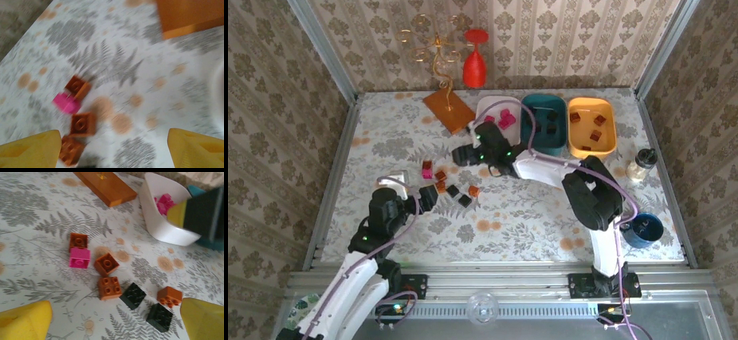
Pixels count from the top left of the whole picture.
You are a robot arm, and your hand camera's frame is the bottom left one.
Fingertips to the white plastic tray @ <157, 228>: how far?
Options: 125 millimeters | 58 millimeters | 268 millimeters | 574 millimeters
268 millimeters
